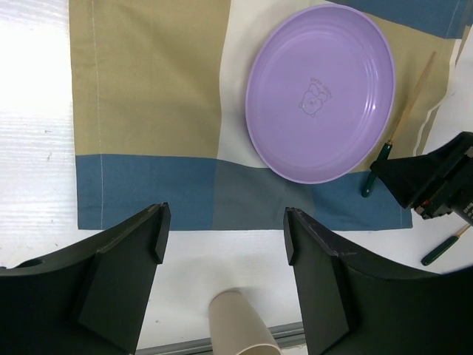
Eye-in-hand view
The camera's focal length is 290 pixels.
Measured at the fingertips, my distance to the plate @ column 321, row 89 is 10.2 inches.
